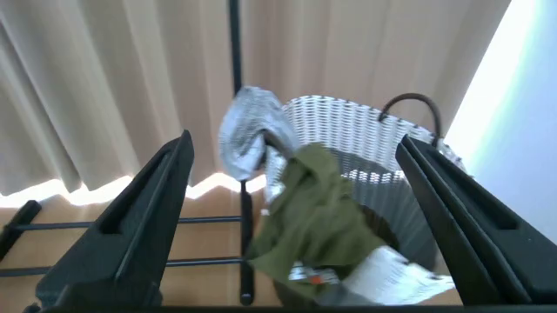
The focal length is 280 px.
From the camera, how far is pixel (261,143)?
Roughly 46.5 centimeters from the viewpoint.
Tell me how far into the scene pixel (56,142) sits, measured from the camera.
It's roughly 87.8 centimeters from the lens.
Of pixel (493,143) and pixel (416,247), which is a longer way from the camera?
That would be pixel (493,143).
From the camera's point of view, is pixel (340,207) or pixel (63,109) farther away?
Pixel (63,109).
I'm wondering how far pixel (56,142) is from pixel (261,143).
Approximately 78.9 centimeters.
For this image, determine the depth of pixel (186,249).
The depth is 81.0 centimeters.
What is the direct line distance between pixel (186,249) and pixel (340,207)?
Around 59.0 centimeters.
